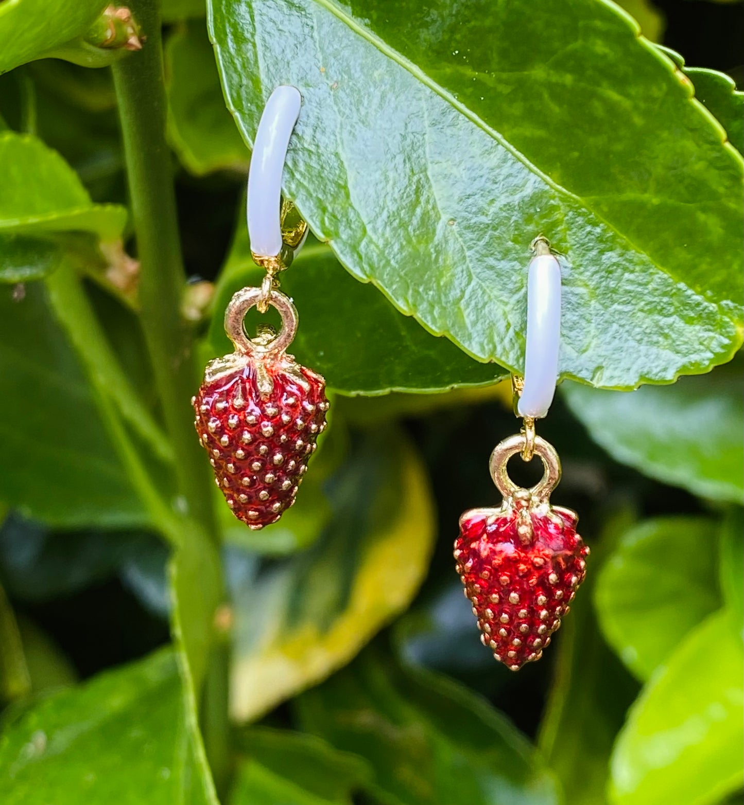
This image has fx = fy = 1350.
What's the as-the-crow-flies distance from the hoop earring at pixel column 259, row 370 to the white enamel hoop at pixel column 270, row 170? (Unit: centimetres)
Looks like 1.4 centimetres.

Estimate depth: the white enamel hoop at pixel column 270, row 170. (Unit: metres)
Roughly 0.092 metres from the viewpoint.

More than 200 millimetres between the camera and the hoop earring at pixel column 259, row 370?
No

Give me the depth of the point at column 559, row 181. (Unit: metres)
Approximately 0.094 metres.

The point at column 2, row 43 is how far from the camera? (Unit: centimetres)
Estimated at 8.8 centimetres.

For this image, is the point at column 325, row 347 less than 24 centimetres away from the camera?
Yes

